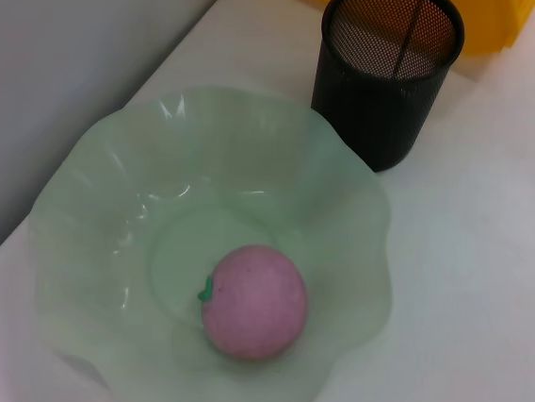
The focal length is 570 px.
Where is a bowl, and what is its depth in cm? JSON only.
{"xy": [120, 228], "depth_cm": 39.7}
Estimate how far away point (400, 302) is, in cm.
37.5
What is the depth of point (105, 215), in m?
0.39
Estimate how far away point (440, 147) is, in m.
0.42
